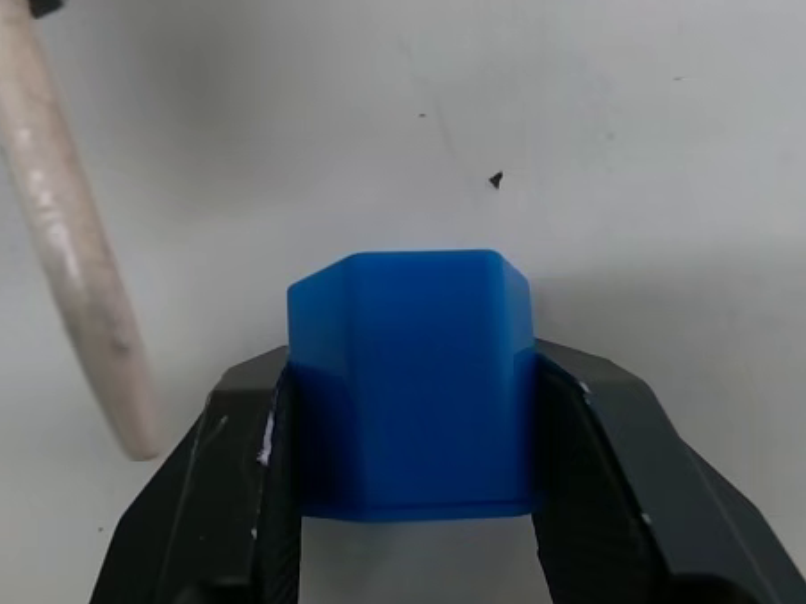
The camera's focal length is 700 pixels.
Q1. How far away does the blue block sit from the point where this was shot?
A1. I'd say 7.6 centimetres.

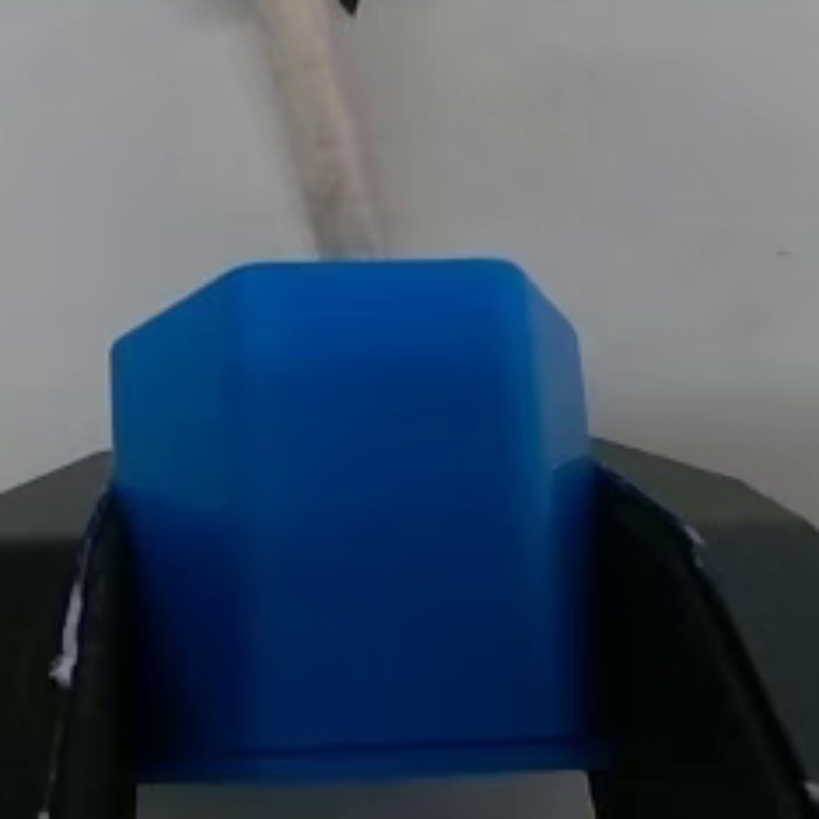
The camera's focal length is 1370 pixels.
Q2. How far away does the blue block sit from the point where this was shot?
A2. I'd say 7.7 centimetres.

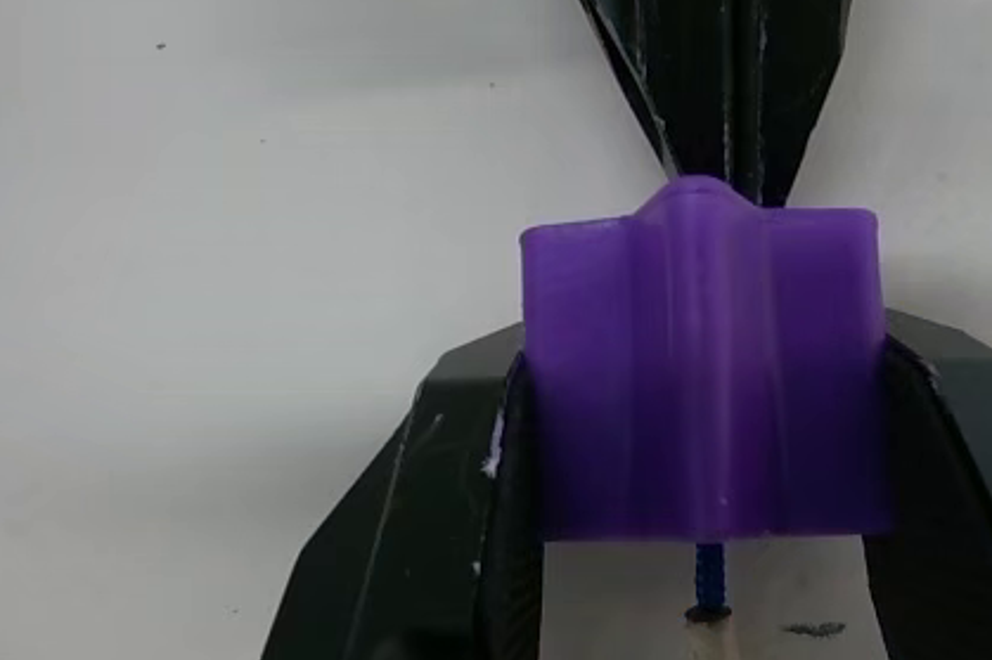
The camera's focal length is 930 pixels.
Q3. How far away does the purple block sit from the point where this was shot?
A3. I'd say 7.5 centimetres.

